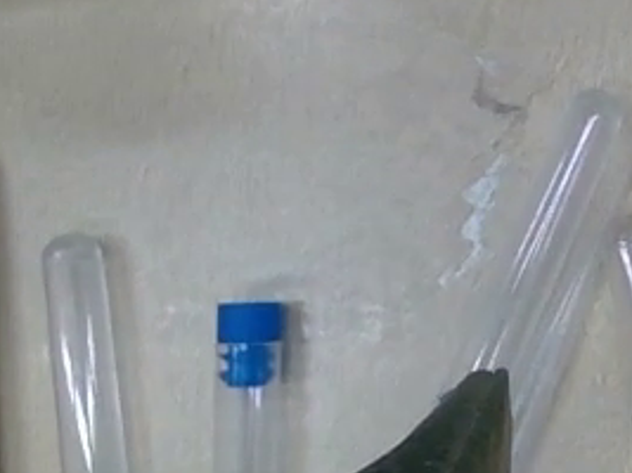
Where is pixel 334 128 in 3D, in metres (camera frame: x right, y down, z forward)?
(0.005, -0.023, 0.229)

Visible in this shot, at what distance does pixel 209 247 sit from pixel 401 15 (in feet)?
0.21

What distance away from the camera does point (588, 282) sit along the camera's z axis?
0.679 ft

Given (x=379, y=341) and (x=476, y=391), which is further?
(x=379, y=341)

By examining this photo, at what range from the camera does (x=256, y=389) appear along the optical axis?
0.744 feet

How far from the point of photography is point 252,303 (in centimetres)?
22.5

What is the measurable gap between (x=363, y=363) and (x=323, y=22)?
0.245ft

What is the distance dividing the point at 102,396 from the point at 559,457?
0.10 m

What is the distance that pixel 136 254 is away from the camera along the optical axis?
243 mm

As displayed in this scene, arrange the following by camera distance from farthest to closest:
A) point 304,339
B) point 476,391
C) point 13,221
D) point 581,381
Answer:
point 13,221 → point 304,339 → point 581,381 → point 476,391

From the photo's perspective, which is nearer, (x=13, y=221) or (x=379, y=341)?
(x=379, y=341)

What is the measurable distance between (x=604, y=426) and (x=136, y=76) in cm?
12.9

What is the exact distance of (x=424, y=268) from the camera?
219 mm

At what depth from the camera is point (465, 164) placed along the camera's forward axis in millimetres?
218

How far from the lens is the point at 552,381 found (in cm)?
20.8

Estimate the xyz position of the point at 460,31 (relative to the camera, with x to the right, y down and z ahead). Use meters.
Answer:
(0.031, -0.044, 0.220)

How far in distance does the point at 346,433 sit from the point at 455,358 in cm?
2.8

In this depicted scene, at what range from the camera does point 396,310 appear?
22.1 centimetres

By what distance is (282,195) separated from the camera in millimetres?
232

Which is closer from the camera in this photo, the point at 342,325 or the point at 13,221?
the point at 342,325

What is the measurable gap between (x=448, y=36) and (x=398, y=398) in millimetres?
77

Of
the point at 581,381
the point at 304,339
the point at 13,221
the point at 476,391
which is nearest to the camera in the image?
the point at 476,391

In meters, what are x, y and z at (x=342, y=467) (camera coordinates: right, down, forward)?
(0.006, 0.048, 0.223)
